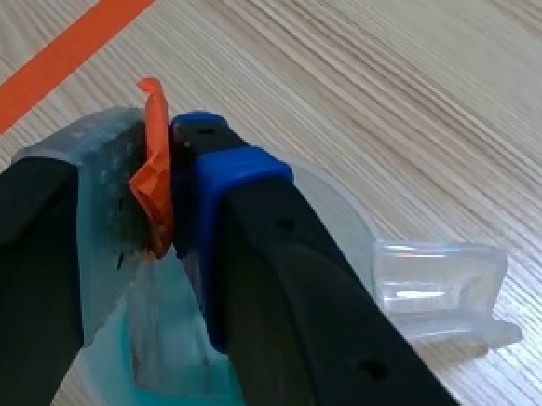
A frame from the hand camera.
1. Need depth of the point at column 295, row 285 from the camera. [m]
I'd say 0.079 m.
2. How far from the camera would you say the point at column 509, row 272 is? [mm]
302 mm or so.
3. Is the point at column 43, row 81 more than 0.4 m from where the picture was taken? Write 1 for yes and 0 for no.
0
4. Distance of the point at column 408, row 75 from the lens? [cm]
About 32.7 cm.
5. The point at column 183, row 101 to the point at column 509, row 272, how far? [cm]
roughly 15.5 cm
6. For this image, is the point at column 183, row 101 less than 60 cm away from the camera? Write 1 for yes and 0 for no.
1
